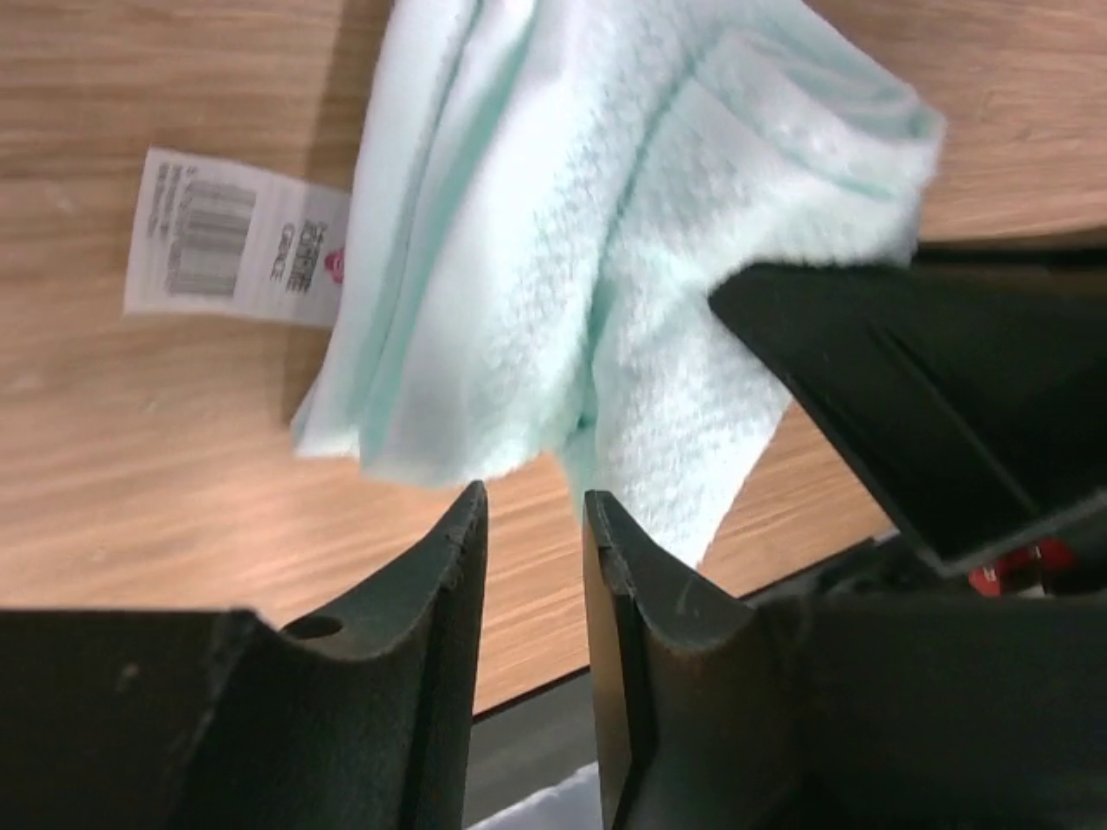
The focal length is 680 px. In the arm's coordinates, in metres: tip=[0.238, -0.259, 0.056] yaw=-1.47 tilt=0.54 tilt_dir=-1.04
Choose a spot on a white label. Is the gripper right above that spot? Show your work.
White label: pixel (239, 241)
Spot straight below the gripper: (504, 454)
Error right in the image ≈ -0.043 m
Error up in the image ≈ 0.053 m
Image right, in the arm's axes = (cos(yaw), sin(yaw)) = (cos(-1.47), sin(-1.47)) = (0.101, -0.995)
Image up, in the arm's axes = (-sin(yaw), cos(yaw)) = (0.995, 0.101)
Move = error right × image right + error up × image up = -0.043 × (0.101, -0.995) + 0.053 × (0.995, 0.101) = (0.048, 0.048) m
New position = tip + move = (0.238, -0.259) + (0.048, 0.048) = (0.286, -0.211) m
Length of the move = √(0.048² + 0.048²) = 0.068 m
Lined up (within 0.02 m)? 0.068 ≥ 0.02, so no
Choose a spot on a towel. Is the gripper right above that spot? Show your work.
Towel: pixel (575, 163)
Spot straight below the gripper: (504, 454)
Error right in the image ≈ 0.020 m
Error up in the image ≈ 0.063 m
Image right, in the arm's axes = (cos(yaw), sin(yaw)) = (cos(-1.47), sin(-1.47)) = (0.101, -0.995)
Image up, in the arm's axes = (-sin(yaw), cos(yaw)) = (0.995, 0.101)
Move = error right × image right + error up × image up = 0.020 × (0.101, -0.995) + 0.063 × (0.995, 0.101) = (0.065, -0.014) m
New position = tip + move = (0.238, -0.259) + (0.065, -0.014) = (0.303, -0.273) m
Length of the move = √(0.065² + (-0.014)²) = 0.066 m
Lined up (within 0.02 m)? 0.066 ≥ 0.02, so no
